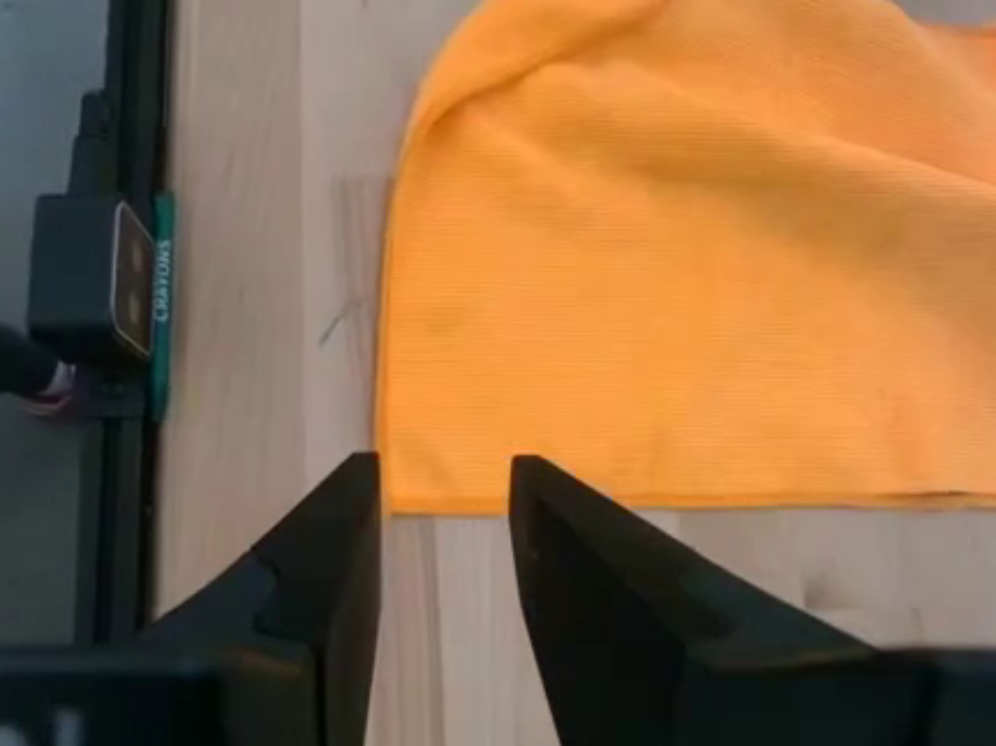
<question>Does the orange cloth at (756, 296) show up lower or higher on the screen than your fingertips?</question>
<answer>In the 2D image, the orange cloth at (756, 296) appears higher than the fingertips.</answer>
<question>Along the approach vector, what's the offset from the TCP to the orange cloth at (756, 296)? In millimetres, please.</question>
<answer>Measured along the approach axis, the fingertips are short of the orange cloth at (756, 296) by 205 mm.</answer>
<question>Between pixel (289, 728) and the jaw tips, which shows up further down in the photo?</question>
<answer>In the photo, pixel (289, 728) appears further down.</answer>
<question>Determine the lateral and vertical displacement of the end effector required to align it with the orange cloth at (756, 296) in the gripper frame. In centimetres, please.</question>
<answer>The sideways and vertical offset from the gripper's axis to the orange cloth at (756, 296) is 14.1 cm to the right and 3.0 cm down.</answer>
